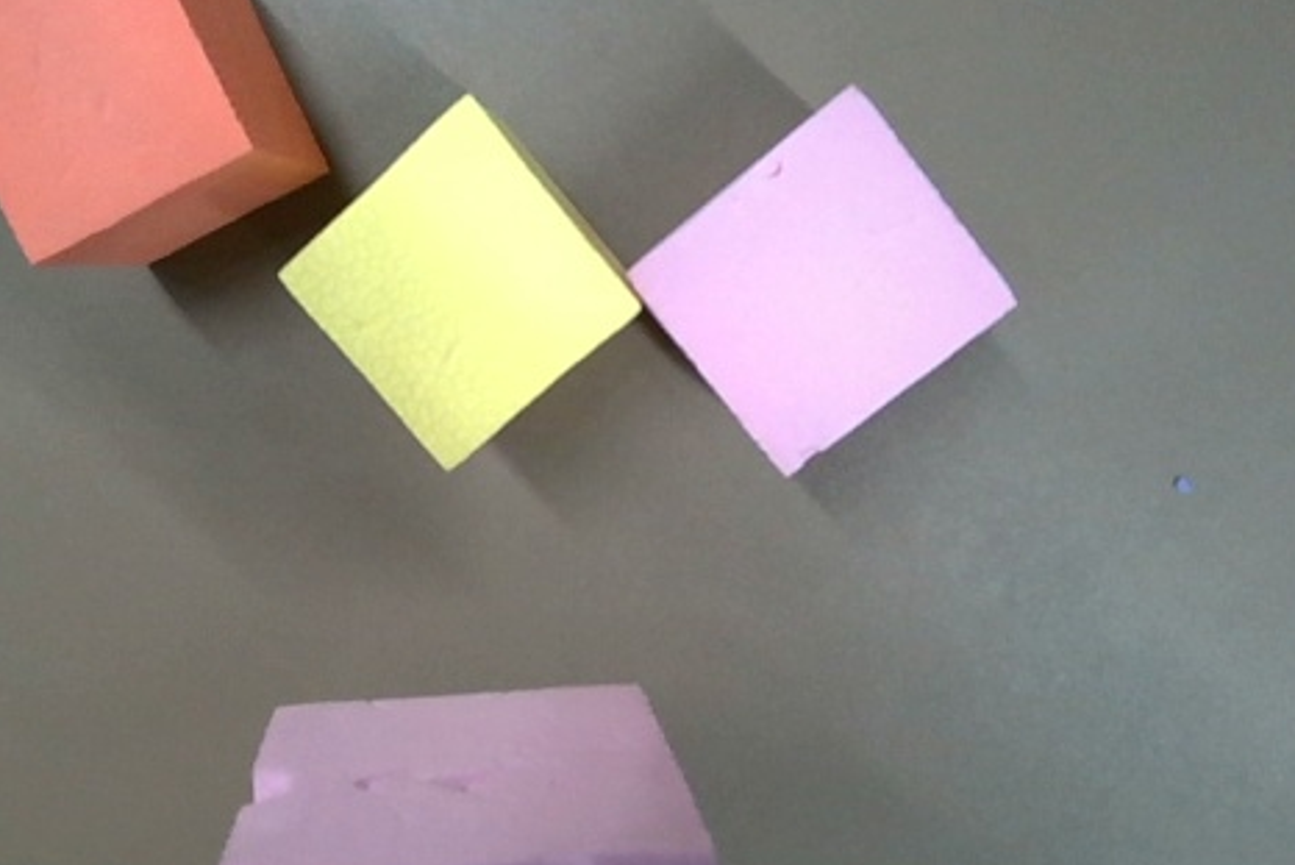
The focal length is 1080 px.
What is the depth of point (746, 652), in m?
0.32
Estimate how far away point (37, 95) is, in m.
0.24
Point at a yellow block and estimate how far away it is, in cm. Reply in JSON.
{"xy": [459, 282], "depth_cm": 24.1}
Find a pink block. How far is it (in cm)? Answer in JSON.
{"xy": [823, 282], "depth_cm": 23.8}
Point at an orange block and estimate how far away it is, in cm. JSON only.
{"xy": [106, 73], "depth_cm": 23.9}
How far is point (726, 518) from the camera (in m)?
0.31
